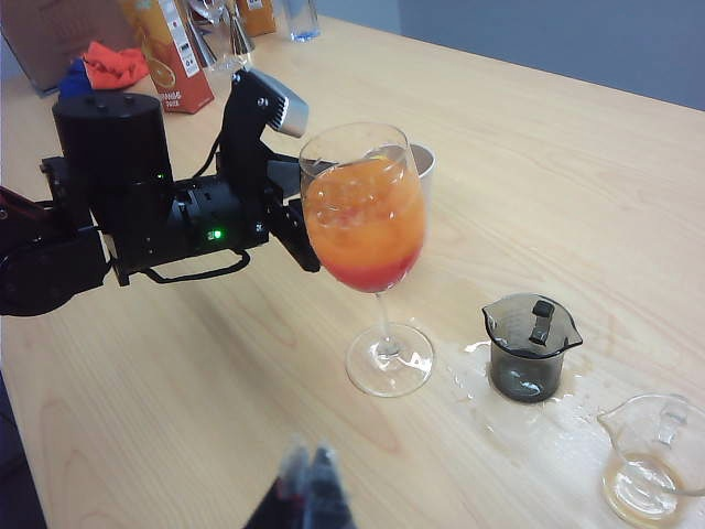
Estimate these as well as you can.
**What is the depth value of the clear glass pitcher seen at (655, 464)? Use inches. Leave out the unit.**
12.8

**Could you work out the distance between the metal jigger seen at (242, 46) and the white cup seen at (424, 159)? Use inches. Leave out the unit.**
27.3

